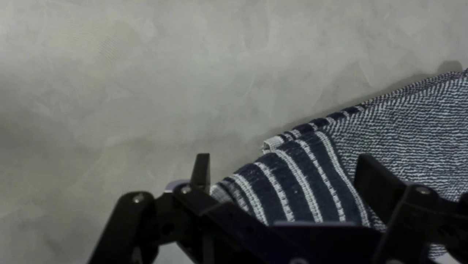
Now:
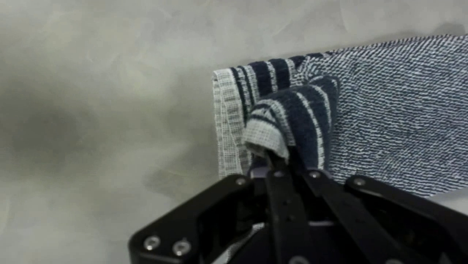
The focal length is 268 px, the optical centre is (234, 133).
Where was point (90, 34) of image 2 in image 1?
[146, 150]
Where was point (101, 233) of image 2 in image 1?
out of view
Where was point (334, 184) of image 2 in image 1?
on the gripper
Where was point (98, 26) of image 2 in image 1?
[154, 140]
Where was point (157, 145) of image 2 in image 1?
hidden
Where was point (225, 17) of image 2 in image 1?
[266, 101]
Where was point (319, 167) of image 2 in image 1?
moved
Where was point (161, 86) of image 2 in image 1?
hidden
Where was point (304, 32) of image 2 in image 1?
[336, 97]
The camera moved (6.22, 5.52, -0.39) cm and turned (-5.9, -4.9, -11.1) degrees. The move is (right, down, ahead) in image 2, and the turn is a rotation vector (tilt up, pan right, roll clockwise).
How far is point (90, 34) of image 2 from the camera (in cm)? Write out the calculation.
Same point in image 1: (146, 150)
Lens distortion: small
With the camera's turn undone = (146, 150) rotated by (5.9, 4.9, 11.1) degrees = (172, 108)
Shift in x = 172 − 90 = 82 px
Pixels from centre = 172 − 234 = -62 px
Depth = (focal length × move right − pixels from centre × move ahead) / shift = (268 × 6.22 − (-62) × (-0.39)) / 82 = (1666.96 − 24.18) / 82 = 1642.78 / 82 = 20.0 cm
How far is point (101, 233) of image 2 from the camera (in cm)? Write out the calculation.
Same point in image 1: out of view, so can't triangulate
Depth ≈ 20.8 cm
